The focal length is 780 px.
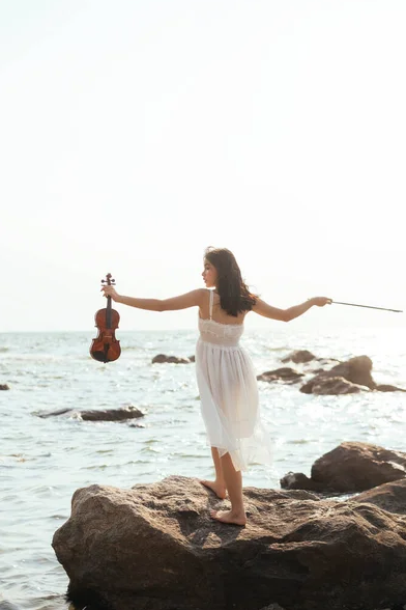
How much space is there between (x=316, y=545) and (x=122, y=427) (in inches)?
413

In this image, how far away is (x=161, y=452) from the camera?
42.1ft

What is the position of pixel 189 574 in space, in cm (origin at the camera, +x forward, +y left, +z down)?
(559, 10, 193)

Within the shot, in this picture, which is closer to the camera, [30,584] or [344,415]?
[30,584]

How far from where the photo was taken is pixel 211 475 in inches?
428

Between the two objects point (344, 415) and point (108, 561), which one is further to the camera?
point (344, 415)

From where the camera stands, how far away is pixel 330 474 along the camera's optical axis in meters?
9.96

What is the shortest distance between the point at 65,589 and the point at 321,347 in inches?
2621

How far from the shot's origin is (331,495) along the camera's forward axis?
968cm

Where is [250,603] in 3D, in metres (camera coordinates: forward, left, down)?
(5.65, -0.34, 2.16)

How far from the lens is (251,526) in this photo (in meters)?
5.97

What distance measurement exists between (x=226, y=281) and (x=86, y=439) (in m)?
8.72

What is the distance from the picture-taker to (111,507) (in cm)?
580

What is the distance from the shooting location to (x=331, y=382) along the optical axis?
80.4ft

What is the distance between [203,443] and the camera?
45.5 feet

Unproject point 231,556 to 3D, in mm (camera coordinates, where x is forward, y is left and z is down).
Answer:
(5625, -206, 1814)

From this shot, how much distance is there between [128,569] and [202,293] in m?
2.11

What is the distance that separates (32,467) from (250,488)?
524 centimetres

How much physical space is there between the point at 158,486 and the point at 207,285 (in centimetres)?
178

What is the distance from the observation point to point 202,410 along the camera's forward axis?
19.9 ft

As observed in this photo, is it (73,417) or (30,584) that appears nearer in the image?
(30,584)

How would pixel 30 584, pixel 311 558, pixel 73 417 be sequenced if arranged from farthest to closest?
1. pixel 73 417
2. pixel 30 584
3. pixel 311 558

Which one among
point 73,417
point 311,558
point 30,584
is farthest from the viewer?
point 73,417
